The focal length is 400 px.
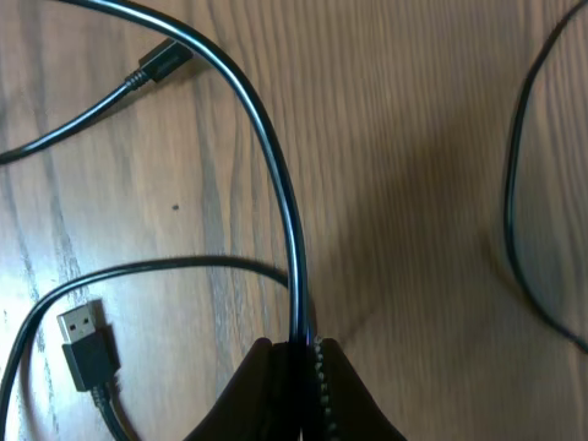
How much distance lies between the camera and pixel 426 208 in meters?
0.210

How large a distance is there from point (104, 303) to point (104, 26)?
0.127m

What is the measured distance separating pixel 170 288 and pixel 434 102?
0.544 feet

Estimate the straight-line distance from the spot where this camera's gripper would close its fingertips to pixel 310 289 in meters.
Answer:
0.100

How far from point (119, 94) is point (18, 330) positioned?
0.111 m

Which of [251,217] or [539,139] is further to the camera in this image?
[539,139]

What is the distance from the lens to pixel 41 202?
174 millimetres

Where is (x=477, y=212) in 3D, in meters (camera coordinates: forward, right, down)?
(0.215, 0.100, -0.004)

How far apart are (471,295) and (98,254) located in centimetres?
18.7

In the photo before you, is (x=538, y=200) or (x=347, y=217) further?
(x=538, y=200)

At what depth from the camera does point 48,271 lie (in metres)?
0.173

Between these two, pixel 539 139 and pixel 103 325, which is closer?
pixel 103 325

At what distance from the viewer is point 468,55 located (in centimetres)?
22.0

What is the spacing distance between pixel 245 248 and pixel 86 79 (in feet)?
0.347

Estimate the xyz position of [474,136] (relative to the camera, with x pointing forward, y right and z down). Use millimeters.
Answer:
(218, 99, -46)

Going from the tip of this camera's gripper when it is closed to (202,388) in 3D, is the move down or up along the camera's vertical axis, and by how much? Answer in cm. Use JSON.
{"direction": "down", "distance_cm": 4.4}

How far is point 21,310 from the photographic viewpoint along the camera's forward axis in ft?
0.558

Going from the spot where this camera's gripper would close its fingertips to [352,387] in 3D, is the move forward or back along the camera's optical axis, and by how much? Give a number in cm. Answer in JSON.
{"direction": "back", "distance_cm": 2.5}

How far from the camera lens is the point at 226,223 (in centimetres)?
18.9

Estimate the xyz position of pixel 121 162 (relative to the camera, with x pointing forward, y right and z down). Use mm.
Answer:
(182, -78, -27)

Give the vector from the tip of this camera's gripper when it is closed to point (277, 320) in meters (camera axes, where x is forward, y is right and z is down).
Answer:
(0.096, -0.008, 0.014)

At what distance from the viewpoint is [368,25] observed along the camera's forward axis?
0.685 ft

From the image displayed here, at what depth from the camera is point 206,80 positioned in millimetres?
191

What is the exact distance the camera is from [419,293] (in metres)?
0.206
